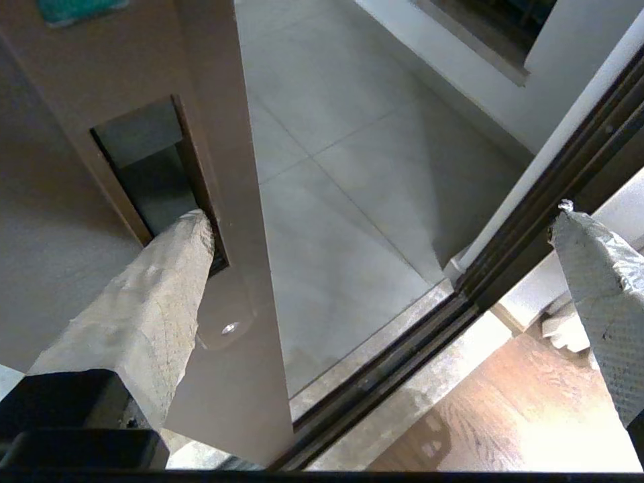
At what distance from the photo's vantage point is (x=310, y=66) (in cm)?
161.5

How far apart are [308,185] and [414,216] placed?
34.7 cm

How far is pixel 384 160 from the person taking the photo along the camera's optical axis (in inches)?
56.46

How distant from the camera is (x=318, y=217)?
1319mm

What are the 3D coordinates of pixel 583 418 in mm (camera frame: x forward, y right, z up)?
(1060, 668, -452)

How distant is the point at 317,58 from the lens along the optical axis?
5.372 feet

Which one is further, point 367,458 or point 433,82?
point 433,82

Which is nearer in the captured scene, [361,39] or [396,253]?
[396,253]

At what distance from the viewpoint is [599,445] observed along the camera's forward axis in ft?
3.370

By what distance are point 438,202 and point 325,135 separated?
1.440 feet

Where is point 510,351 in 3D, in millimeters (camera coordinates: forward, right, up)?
(1136, 507, -297)

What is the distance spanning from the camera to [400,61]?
1.605m

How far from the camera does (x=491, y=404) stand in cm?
106.4

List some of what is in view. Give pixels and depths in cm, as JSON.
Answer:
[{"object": "sliding track", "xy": [386, 376], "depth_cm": 108.0}]

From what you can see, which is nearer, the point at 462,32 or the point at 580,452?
the point at 580,452

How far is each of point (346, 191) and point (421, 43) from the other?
1.992 ft

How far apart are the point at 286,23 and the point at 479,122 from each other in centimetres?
84.6

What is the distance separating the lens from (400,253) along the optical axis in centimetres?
127.7
